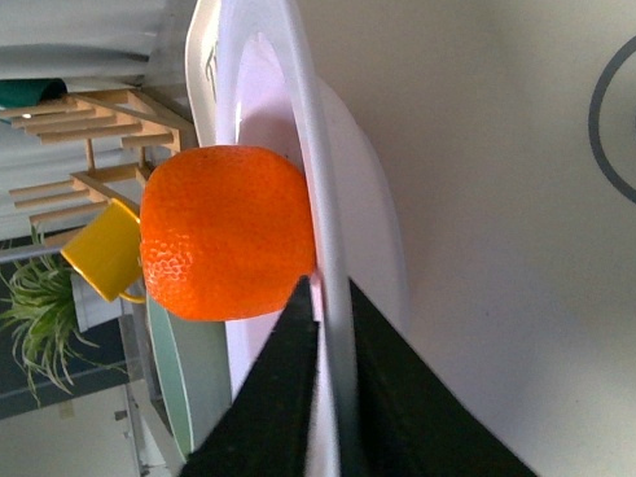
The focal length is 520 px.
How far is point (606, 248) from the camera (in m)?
0.10
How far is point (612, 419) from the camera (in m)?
0.11
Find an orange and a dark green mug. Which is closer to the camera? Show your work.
Orange: at (227, 246), depth ≈ 14.8 cm
Dark green mug: at (5, 93), depth ≈ 59.2 cm
Compare the depths: 14.8 < 59.2
Closer: orange
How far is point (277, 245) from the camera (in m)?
0.15
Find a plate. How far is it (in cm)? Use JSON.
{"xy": [276, 106], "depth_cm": 20.1}
